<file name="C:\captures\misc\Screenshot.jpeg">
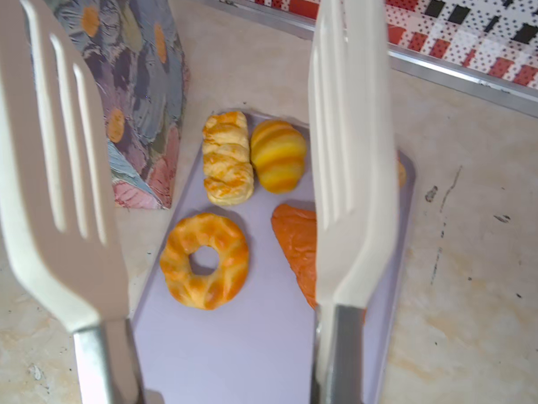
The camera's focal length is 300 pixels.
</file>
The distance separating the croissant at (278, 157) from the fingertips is 0.287 meters.
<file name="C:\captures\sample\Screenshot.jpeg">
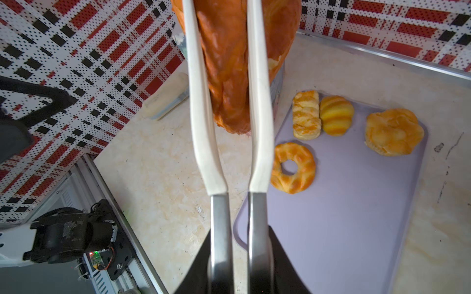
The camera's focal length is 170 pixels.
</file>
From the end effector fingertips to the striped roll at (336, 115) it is 0.342 meters.
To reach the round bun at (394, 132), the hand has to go right.
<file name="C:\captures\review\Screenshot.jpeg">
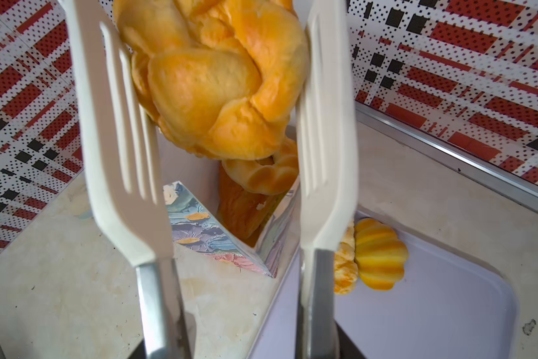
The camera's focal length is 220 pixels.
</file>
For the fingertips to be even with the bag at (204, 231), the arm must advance 0.100 meters.
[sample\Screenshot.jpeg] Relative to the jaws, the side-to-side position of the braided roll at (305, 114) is 0.150 meters to the right.
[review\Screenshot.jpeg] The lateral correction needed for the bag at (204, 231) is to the left.
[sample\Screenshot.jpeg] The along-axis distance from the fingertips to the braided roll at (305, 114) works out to 0.285 meters.
